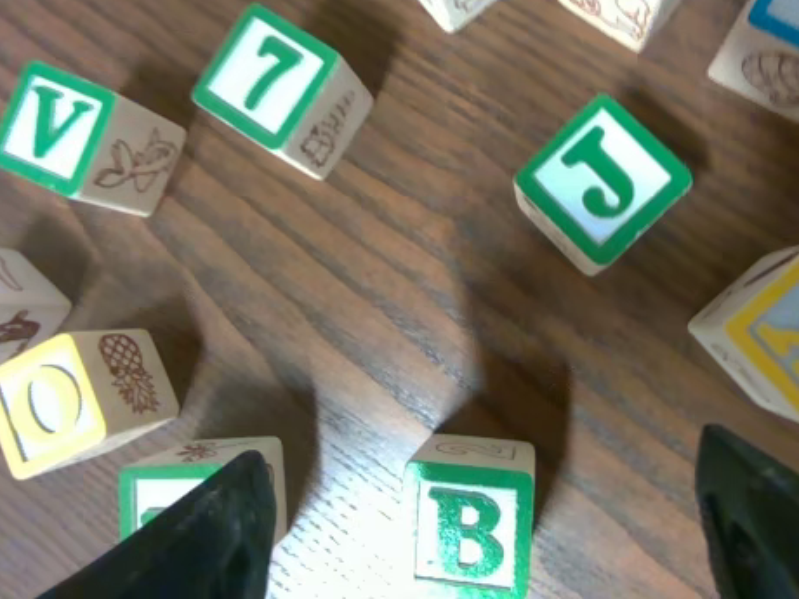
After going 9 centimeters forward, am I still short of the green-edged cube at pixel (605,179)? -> No
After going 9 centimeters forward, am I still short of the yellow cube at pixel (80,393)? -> No
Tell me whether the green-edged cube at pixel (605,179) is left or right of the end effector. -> Right
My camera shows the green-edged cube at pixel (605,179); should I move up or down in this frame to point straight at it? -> Up
